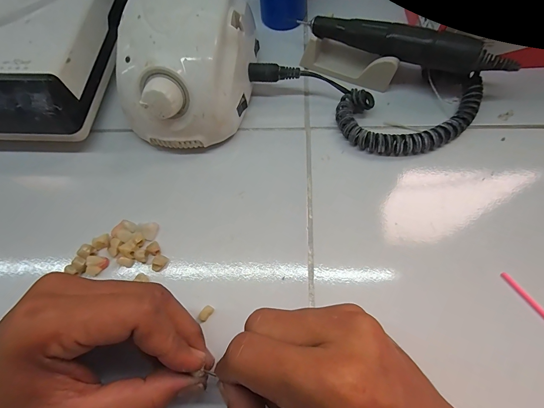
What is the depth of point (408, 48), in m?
0.24
